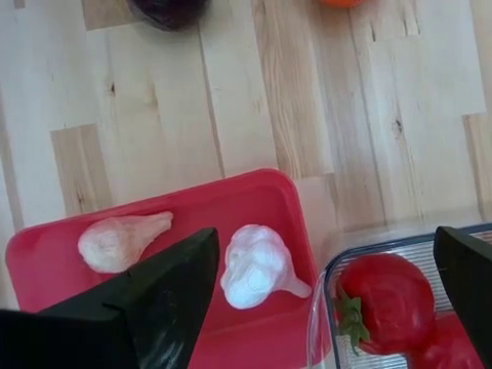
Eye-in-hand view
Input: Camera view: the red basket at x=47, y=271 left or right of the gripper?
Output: Left
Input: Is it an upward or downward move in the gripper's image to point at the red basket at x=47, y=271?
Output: Down
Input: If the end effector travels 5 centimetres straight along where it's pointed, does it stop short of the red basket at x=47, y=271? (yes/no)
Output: Yes
